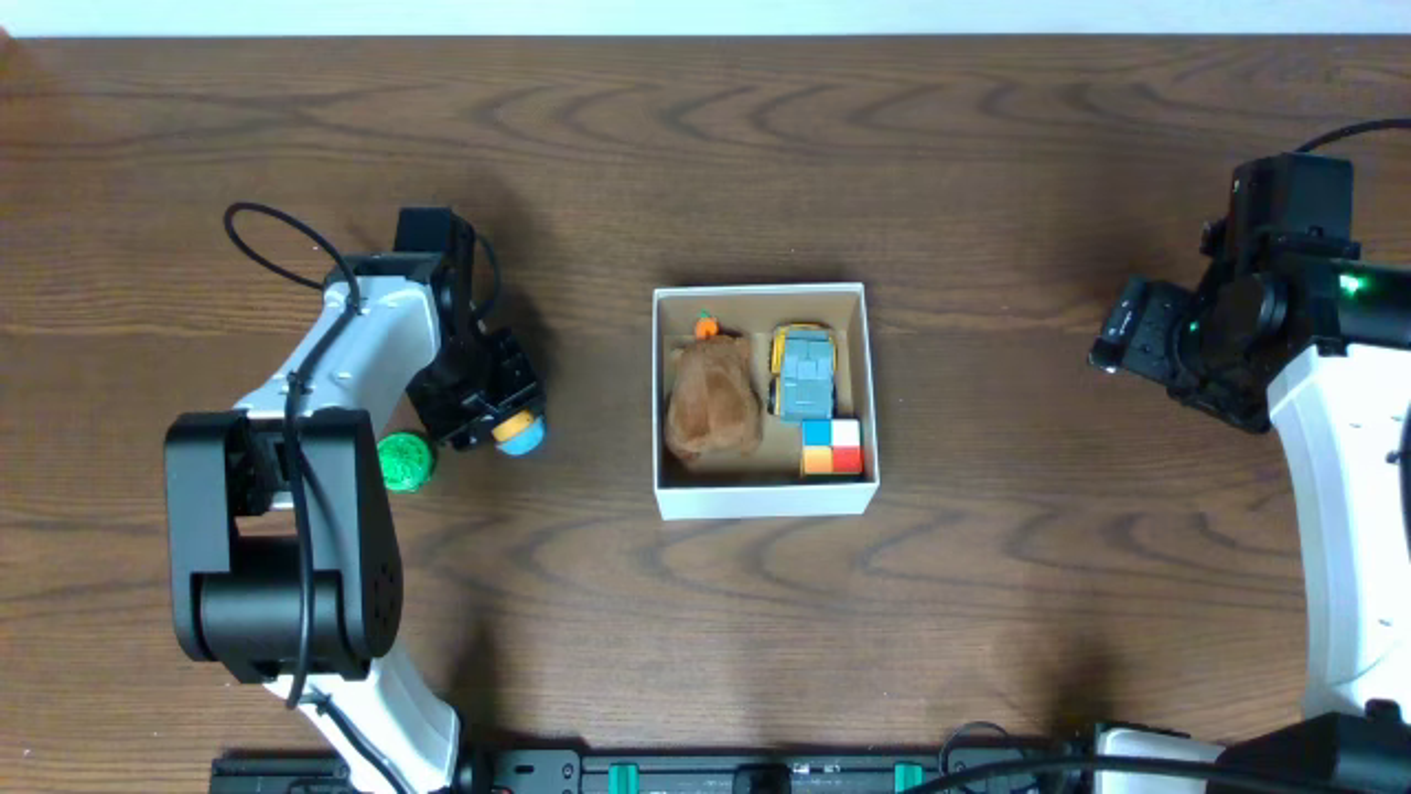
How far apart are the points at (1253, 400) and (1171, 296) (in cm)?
8.6
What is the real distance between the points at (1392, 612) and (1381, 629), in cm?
1.0
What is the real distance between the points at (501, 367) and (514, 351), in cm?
1.7
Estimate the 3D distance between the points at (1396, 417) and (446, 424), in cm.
64.3
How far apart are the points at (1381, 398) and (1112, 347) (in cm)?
24.2
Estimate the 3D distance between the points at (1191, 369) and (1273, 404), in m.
0.14
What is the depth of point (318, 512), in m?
0.47
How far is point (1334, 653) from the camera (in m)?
0.43
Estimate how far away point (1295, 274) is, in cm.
50.0
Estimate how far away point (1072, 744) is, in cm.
71.3
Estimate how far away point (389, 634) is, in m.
0.51
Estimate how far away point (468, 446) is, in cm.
84.6
